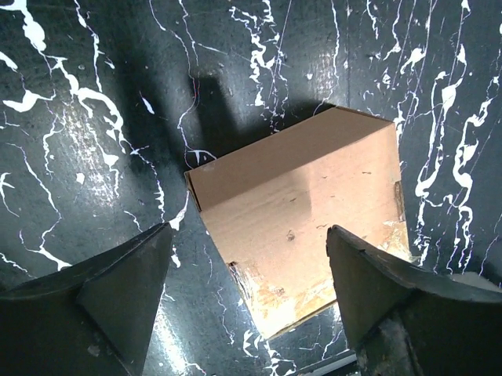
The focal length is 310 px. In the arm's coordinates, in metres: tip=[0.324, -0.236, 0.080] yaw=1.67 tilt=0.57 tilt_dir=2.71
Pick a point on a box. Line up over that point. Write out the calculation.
Box: pixel (269, 199)
Where the gripper would land: (244, 224)
Gap right in the picture ≈ 0.013 m
Gap up in the picture ≈ 0.013 m
Picture right, in the arm's axes = (cos(yaw), sin(yaw)) = (cos(1.67), sin(1.67)) = (-0.099, 0.995)
Picture up, in the arm's axes = (-sin(yaw), cos(yaw)) = (-0.995, -0.099)
Move = gap right × picture right + gap up × picture up = 0.013 × (-0.099, 0.995) + 0.013 × (-0.995, -0.099) = (-0.014, 0.012) m
Goal = tip + move = (0.324, -0.236) + (-0.014, 0.012) = (0.310, -0.224) m
Distance to move = √((-0.014)² + 0.012²) = 0.018 m
Lined up already (within 0.02 m)? 0.018 < 0.02, so yes
